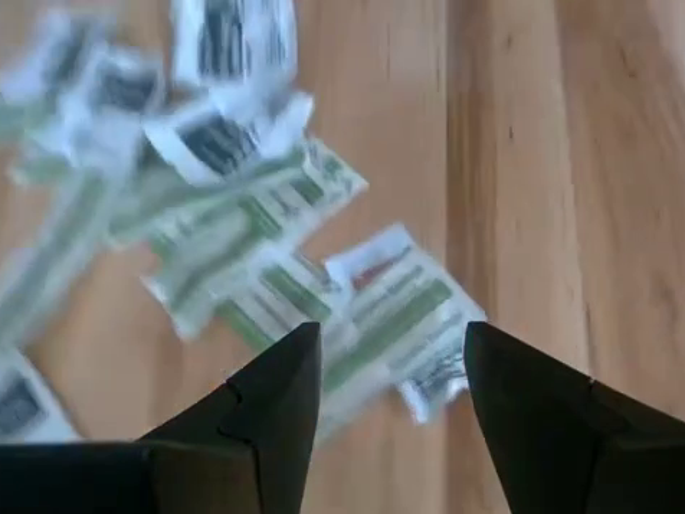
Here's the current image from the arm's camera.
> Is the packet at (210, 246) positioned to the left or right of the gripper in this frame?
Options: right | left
left
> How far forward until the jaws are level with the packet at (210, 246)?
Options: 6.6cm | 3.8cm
6.6cm
